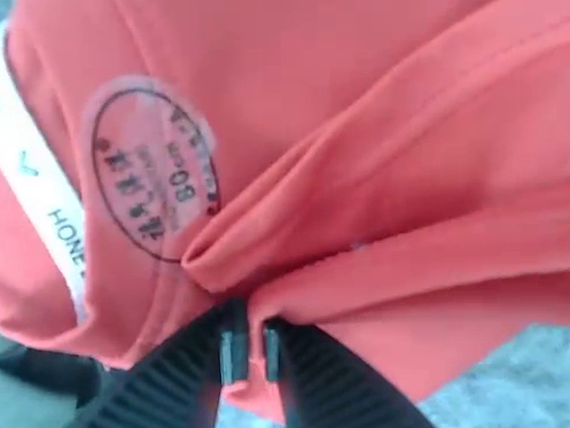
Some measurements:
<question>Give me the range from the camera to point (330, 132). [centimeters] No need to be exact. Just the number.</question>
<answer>11</answer>
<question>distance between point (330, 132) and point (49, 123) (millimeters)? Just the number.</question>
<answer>53</answer>
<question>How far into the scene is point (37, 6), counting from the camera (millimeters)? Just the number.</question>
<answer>90</answer>
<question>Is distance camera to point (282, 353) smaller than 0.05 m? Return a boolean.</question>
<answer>False</answer>
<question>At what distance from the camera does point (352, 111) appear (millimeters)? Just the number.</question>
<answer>108</answer>
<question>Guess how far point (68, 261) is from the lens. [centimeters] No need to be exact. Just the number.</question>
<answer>10</answer>
